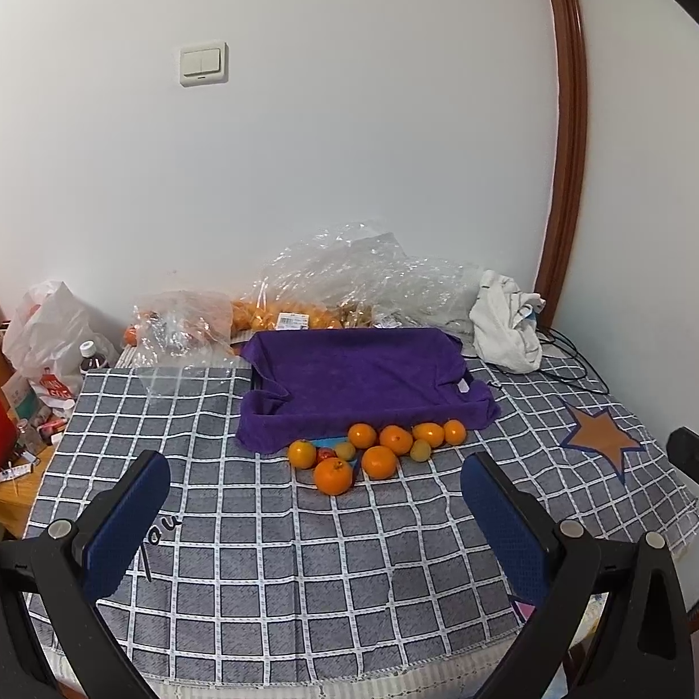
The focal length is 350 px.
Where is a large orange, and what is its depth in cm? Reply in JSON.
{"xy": [379, 463], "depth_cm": 38.0}
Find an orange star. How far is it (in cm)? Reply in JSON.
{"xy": [598, 432], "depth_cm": 42.1}
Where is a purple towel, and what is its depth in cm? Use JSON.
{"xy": [322, 381], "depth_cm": 53.3}
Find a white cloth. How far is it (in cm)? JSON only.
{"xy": [503, 314], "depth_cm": 57.0}
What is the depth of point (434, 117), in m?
0.56
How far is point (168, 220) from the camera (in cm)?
61.4
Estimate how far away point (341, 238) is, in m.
0.67
